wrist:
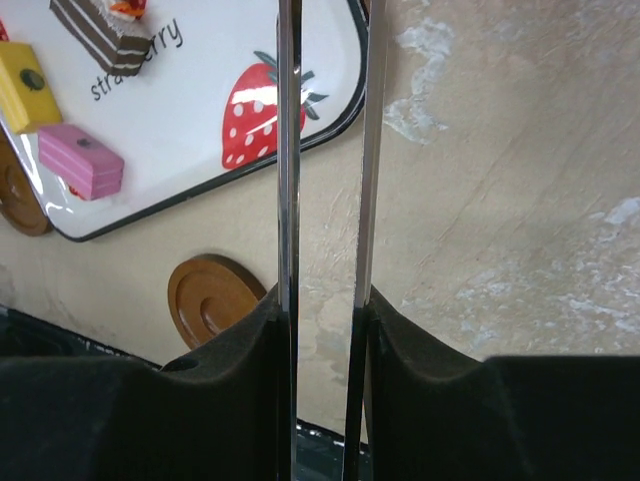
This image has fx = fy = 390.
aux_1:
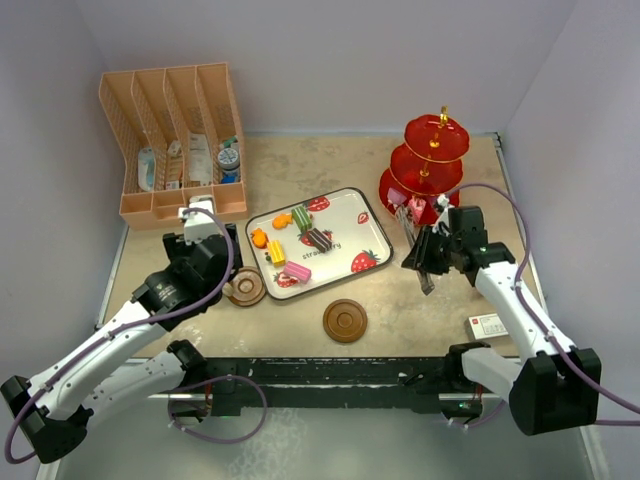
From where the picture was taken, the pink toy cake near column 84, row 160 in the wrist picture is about 29.8 cm away.
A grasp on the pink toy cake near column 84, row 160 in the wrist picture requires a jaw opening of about 4.2 cm.
